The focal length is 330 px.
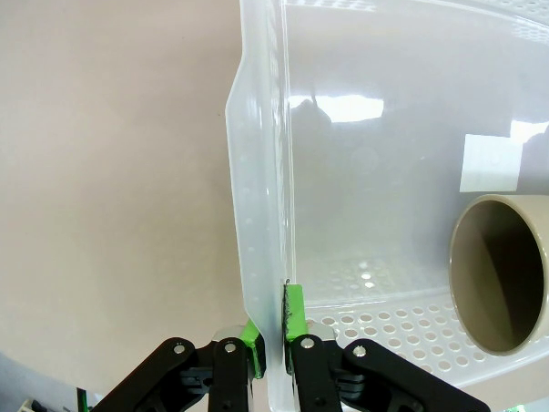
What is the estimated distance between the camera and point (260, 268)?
0.109 metres

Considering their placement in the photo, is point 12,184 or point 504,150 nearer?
point 504,150

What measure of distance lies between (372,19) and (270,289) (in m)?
0.158

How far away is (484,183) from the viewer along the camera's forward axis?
19.8 centimetres

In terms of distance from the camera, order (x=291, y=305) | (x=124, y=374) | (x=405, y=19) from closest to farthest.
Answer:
(x=291, y=305) < (x=405, y=19) < (x=124, y=374)

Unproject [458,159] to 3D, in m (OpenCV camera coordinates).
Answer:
(0.122, -0.031, 0.194)

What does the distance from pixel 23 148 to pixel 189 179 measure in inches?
6.11

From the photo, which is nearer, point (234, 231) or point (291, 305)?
point (291, 305)

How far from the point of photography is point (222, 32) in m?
0.175

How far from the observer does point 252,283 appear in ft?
0.359

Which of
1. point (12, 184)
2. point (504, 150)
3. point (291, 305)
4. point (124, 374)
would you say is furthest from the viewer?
point (124, 374)

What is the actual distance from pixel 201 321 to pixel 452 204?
209 millimetres

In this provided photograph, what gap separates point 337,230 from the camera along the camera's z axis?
0.213 metres

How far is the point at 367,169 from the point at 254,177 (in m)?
0.118

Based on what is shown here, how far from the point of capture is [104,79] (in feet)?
0.624

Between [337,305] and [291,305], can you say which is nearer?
[291,305]

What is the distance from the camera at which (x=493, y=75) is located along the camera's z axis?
17.1cm

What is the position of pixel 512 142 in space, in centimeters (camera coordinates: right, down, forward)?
(16.7, -4.5, 18.6)

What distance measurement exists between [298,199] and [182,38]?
12.4 cm

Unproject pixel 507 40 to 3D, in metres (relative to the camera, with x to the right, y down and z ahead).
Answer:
(0.156, -0.110, 0.160)

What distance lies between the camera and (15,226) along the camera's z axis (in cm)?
24.2

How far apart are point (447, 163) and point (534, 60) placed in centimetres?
10.3

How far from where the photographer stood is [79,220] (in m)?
0.230
